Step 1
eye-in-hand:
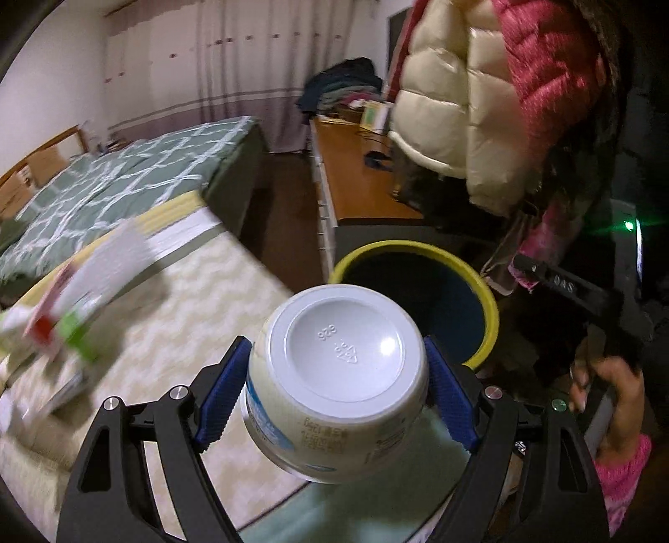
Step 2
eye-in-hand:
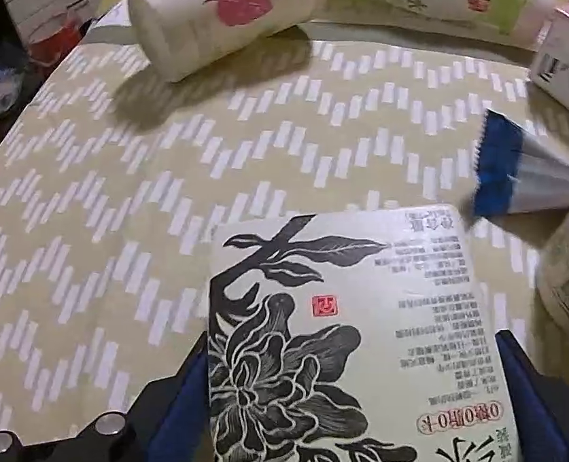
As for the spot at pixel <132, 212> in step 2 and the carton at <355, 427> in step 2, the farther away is the spot at pixel <132, 212> in step 2.
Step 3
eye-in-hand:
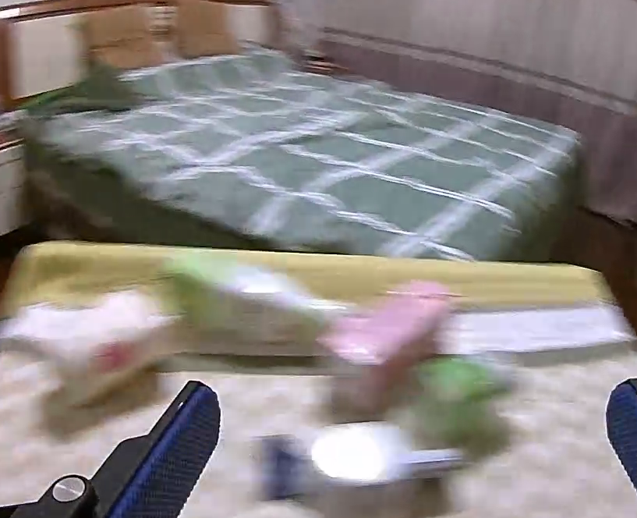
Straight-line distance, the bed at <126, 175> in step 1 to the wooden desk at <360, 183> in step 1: 129 centimetres.
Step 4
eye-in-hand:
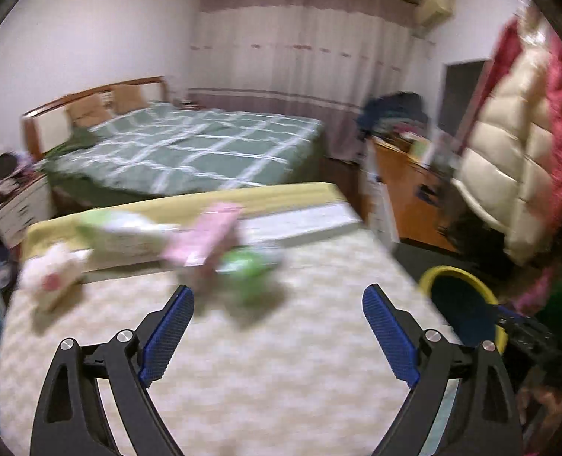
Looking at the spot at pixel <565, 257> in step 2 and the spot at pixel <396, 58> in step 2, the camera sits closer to the spot at pixel <565, 257> in step 2.
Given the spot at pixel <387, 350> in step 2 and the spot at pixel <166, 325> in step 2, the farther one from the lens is the spot at pixel <166, 325> in step 2.
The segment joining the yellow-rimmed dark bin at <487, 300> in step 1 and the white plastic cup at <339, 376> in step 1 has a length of 33 centimetres.
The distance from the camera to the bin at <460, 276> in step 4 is 39 centimetres.
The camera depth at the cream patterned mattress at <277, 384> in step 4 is 17 centimetres.
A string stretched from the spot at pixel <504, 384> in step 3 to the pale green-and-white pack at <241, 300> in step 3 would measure 22 centimetres.
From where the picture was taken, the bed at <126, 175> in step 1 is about 102 centimetres away.
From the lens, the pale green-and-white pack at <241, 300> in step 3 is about 39 centimetres away.
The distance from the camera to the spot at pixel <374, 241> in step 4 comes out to 35 centimetres.
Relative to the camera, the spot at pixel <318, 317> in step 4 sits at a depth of 24 centimetres.
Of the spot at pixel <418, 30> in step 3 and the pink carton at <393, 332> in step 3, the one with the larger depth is the spot at pixel <418, 30> in step 3.
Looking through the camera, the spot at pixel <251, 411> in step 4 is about 15 centimetres away.
